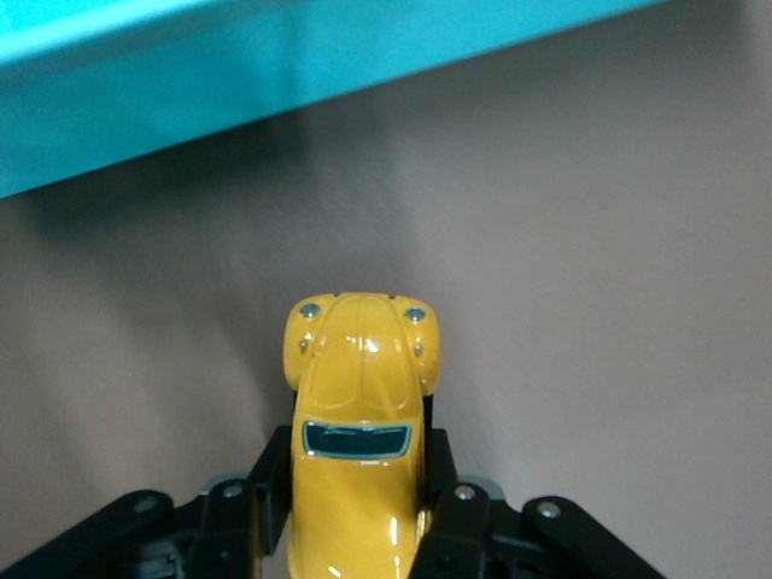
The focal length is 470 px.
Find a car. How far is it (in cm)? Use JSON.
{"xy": [360, 434], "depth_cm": 12.6}
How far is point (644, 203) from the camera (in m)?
0.19
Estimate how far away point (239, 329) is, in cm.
18.3
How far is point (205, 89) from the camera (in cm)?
13.1
